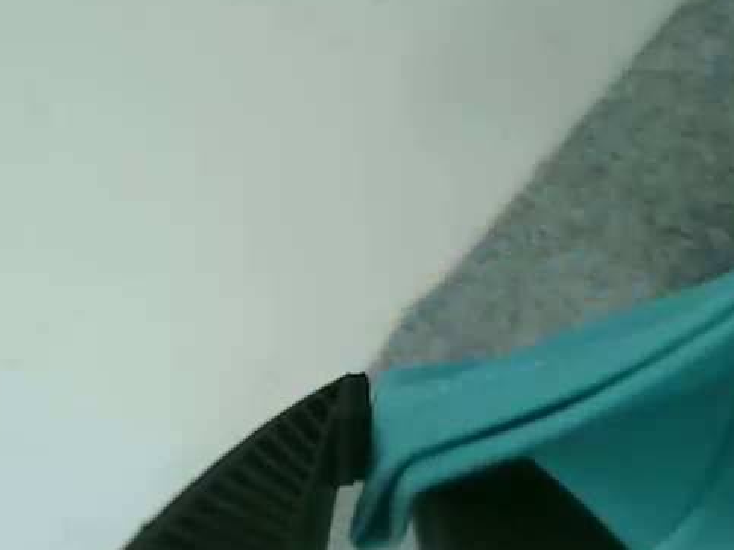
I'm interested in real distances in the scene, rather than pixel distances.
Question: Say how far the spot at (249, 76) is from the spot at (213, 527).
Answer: I get 21.1 cm.

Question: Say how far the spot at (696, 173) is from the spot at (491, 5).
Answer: I get 11.1 cm.

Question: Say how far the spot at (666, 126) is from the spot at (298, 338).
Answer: I get 21.3 cm.

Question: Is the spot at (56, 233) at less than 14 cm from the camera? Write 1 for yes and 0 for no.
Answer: 0

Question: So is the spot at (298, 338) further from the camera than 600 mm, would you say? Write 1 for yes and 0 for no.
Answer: 0

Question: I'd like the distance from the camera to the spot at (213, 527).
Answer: It's about 9.1 cm away.

